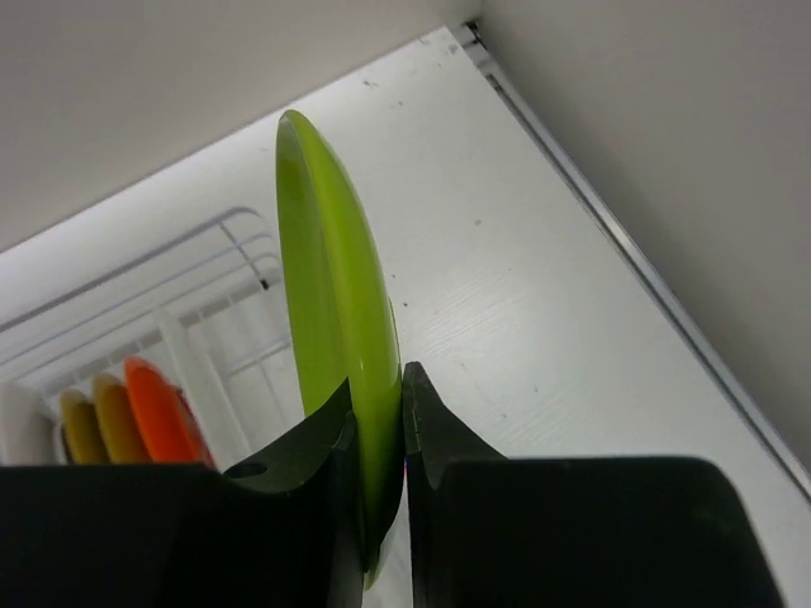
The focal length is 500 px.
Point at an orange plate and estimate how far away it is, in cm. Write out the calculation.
Position in the image: (170, 440)
Edges: (137, 424), (180, 403)
Apparent span = √((180 - 137)² + (424 - 403)²) = 48 px
Physical span ≈ 3.1 cm
Depth = focal length · physical span / apparent span = 500 · 3.1 / 48 = 32.3 cm
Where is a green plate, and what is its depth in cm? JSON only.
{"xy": [356, 336], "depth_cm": 10.5}
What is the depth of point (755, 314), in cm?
42.6
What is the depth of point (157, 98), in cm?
42.7
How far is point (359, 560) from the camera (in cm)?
10.7
